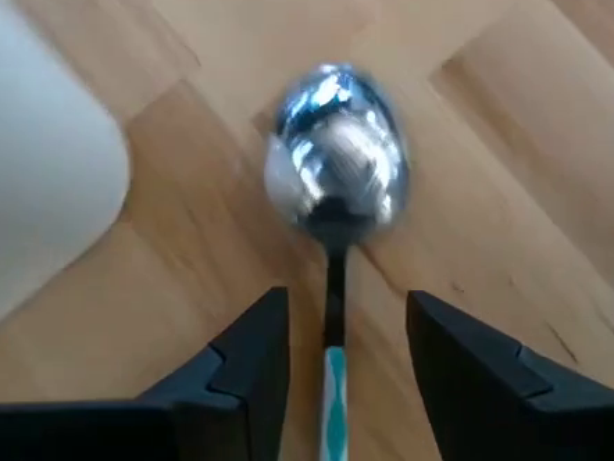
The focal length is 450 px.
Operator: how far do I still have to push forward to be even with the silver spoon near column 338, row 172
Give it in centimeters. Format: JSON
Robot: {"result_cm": 1.4}
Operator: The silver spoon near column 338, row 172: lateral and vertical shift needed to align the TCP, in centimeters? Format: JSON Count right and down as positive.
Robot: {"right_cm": -0.5, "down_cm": -2.9}
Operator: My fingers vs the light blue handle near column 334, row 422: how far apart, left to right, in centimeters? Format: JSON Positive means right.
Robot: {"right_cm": -0.6}
